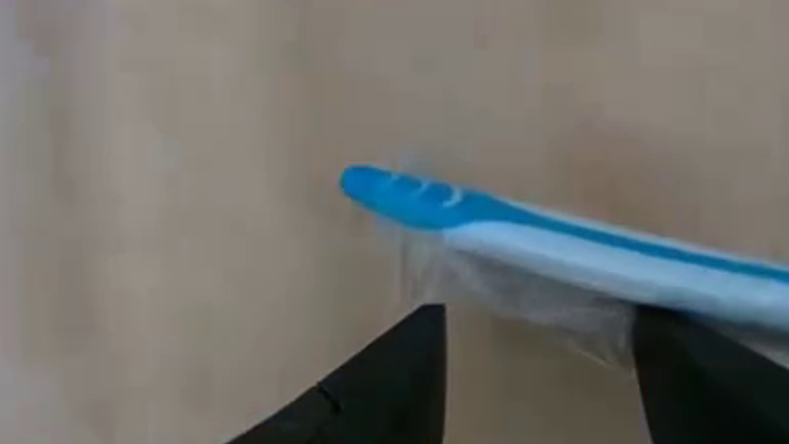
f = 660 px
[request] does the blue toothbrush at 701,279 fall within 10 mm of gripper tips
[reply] No.
